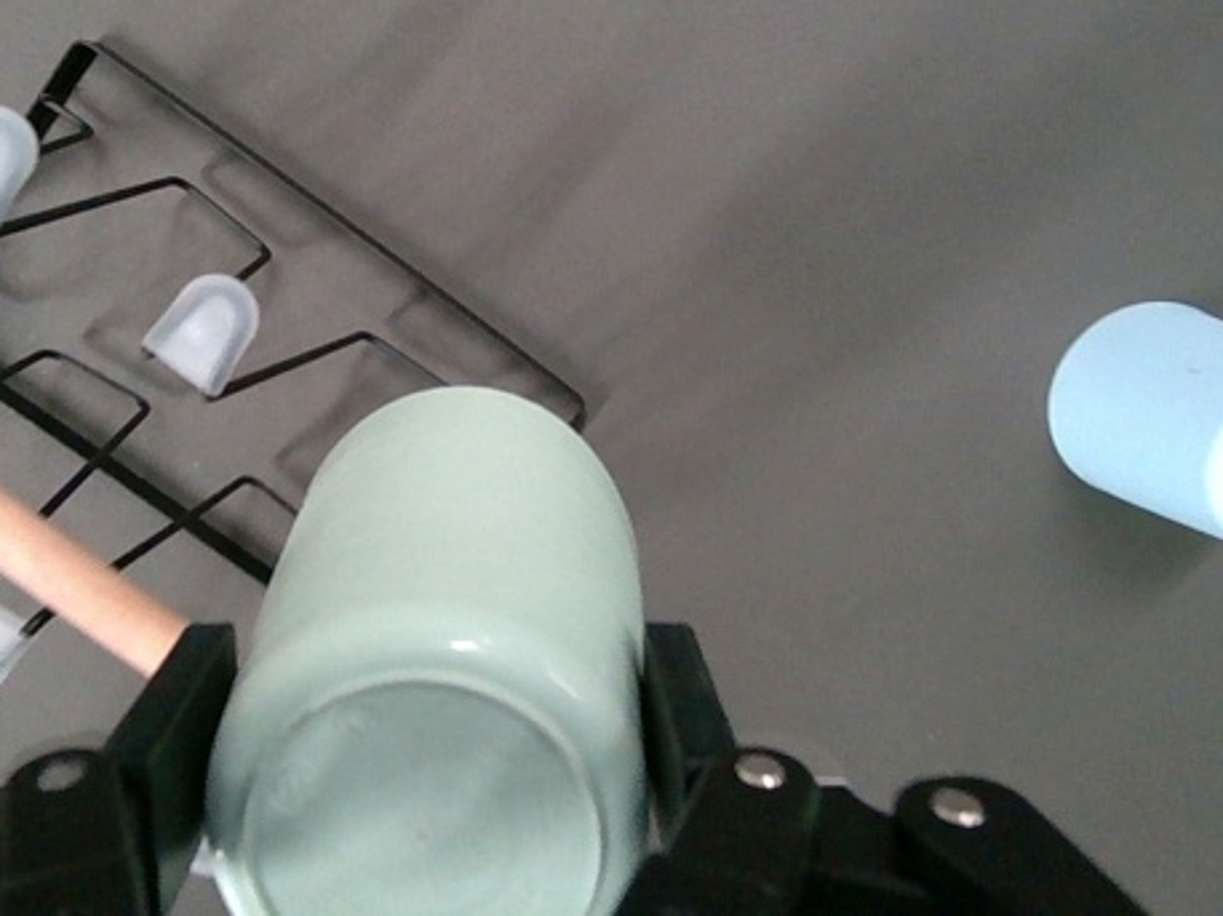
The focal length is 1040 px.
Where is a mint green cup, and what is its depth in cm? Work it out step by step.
Location: (428, 783)
Opposite edges: (241, 672), (636, 672)
Apparent span = 636 - 241 = 395 px
Real span ≈ 5.1 cm
Depth = focal length * real span / apparent span = 1040 * 5.1 / 395 = 13.4 cm
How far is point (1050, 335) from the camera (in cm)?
38.6
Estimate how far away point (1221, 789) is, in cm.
42.0
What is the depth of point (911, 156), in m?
0.38
